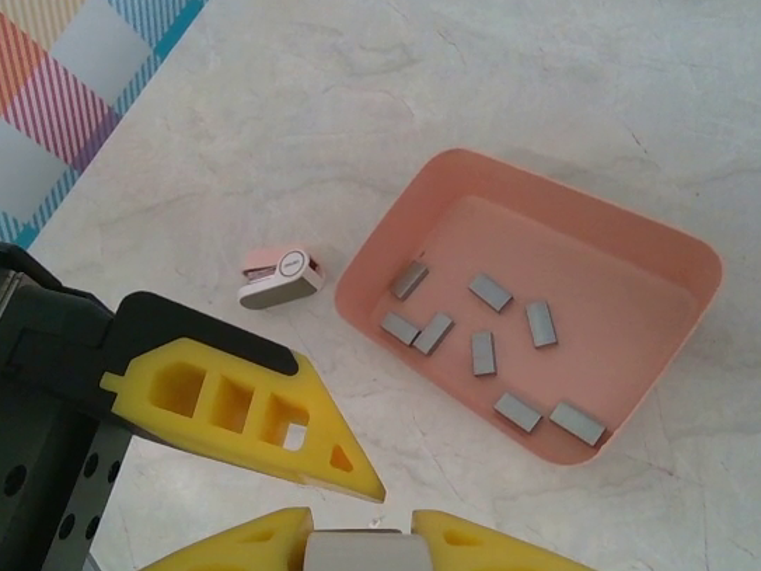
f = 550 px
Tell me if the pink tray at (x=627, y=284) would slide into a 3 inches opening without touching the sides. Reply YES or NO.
NO
